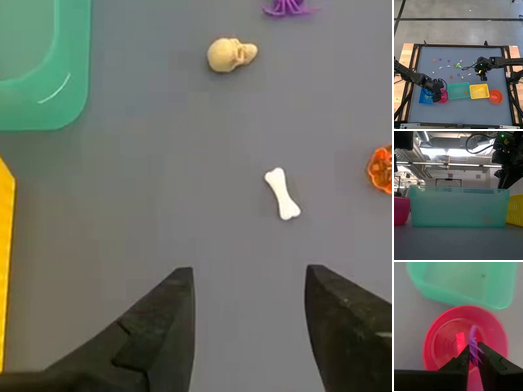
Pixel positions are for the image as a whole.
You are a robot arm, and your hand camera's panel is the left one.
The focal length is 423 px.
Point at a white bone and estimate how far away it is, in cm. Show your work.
Pixel: (282, 193)
Edges: (271, 171), (291, 217)
Apparent span = √((291 − 271)² + (217 − 171)²) = 50 px
Real span ≈ 2.5 cm
Depth = focal length × real span ÷ apparent span = 423 × 2.5 ÷ 50 = 21.1 cm
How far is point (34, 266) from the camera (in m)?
0.202
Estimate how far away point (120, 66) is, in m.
0.216
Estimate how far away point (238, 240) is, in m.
0.204
